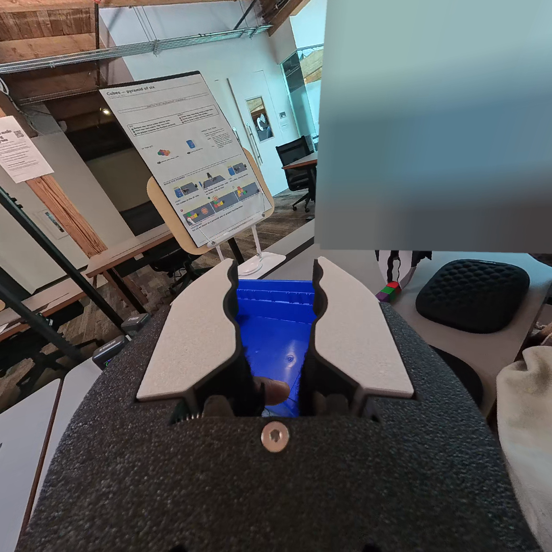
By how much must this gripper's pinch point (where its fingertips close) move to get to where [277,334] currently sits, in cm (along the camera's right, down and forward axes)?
(0.4, 13.2, 34.4)

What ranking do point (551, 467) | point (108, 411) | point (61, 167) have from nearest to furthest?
point (108, 411) < point (551, 467) < point (61, 167)

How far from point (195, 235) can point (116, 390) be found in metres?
0.634

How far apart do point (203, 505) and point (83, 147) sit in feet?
22.558

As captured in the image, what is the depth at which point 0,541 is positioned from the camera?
32.0cm

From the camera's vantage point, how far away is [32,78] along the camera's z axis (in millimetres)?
3732

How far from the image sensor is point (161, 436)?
0.164 ft

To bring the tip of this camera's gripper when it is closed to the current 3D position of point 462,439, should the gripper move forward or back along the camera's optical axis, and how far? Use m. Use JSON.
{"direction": "back", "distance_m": 0.092}

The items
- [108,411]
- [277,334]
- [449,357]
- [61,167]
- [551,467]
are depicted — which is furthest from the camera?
[61,167]

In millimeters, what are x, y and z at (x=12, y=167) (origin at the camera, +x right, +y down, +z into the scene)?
(-2096, -862, 1840)

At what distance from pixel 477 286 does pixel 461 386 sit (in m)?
0.445

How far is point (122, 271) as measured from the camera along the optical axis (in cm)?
163.6

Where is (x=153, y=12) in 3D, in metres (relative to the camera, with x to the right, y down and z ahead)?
(-1.784, -3.838, 3.369)

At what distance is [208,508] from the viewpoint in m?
0.041

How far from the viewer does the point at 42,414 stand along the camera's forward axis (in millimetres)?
524

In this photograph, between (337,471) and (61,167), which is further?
(61,167)

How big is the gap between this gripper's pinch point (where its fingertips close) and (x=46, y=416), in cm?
70.8

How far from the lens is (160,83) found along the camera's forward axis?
625 millimetres

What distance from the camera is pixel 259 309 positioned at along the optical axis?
1.797 ft

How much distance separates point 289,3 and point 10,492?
6.276 metres

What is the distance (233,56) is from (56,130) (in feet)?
12.392

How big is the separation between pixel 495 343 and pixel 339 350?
0.390m

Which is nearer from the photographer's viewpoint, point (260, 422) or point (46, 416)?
point (260, 422)

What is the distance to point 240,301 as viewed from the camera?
571mm

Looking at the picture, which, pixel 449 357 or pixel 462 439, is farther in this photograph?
pixel 449 357

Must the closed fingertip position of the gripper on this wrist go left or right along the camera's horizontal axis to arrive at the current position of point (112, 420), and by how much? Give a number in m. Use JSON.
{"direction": "left", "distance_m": 0.040}

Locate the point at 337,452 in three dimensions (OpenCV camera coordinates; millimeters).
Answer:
(13, 36, 47)
